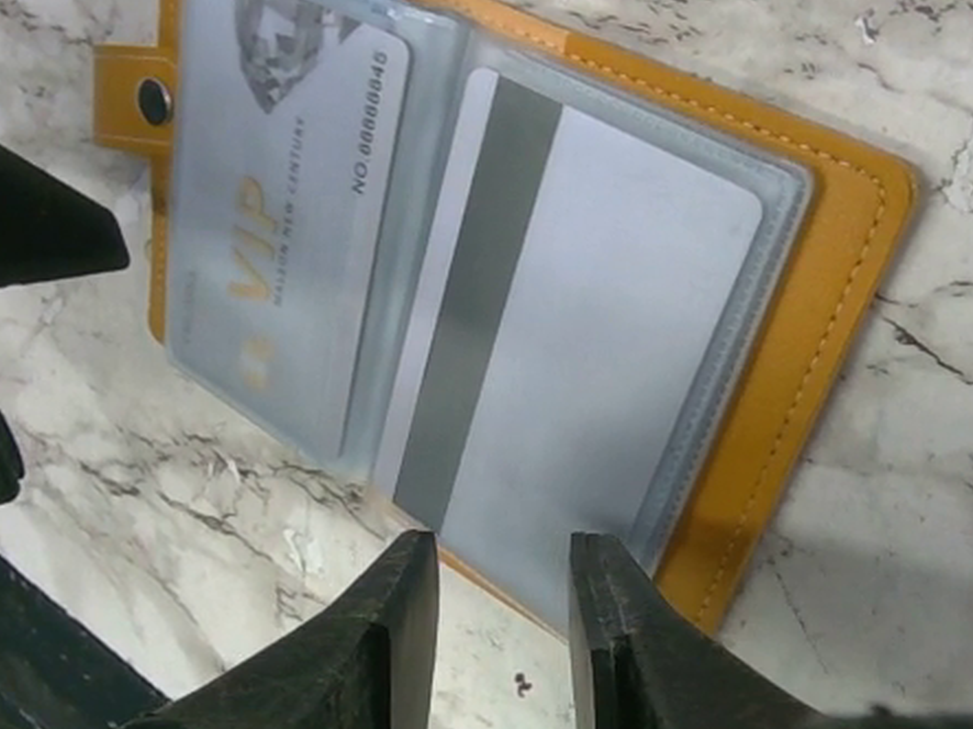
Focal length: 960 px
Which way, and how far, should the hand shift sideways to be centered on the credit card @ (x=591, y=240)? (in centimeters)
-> Right: 1.4 centimeters
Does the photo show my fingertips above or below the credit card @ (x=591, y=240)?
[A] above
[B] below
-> [B] below
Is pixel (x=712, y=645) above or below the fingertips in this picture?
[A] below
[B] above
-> [A] below
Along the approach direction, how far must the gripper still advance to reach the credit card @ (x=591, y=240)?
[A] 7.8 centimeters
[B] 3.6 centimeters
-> [B] 3.6 centimeters
